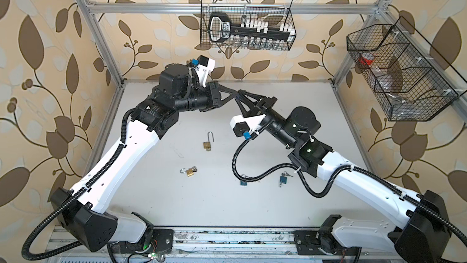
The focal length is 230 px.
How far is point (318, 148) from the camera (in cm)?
56.1
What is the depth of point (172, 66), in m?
0.521
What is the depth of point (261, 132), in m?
0.564
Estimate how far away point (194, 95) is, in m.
0.569
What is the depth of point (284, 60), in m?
1.162
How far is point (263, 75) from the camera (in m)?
1.230
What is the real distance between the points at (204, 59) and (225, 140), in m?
0.488
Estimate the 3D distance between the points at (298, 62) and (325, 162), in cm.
76.1
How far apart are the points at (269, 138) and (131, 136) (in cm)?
35.4
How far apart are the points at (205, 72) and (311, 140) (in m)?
0.309
